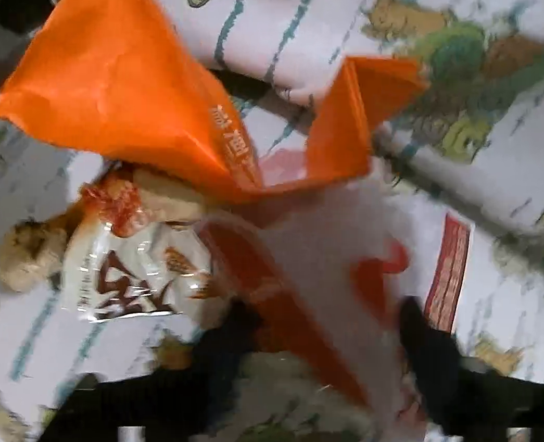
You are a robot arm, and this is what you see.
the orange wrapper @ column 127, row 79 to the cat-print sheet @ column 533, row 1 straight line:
10.9 centimetres.
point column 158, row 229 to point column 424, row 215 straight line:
13.9 centimetres.
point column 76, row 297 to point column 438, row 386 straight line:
14.3 centimetres.
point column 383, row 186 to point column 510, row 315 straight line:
11.2 centimetres.
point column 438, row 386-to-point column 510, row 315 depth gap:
7.7 centimetres.
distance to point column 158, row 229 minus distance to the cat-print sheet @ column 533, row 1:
8.1 centimetres.
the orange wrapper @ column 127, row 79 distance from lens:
5.7 centimetres.
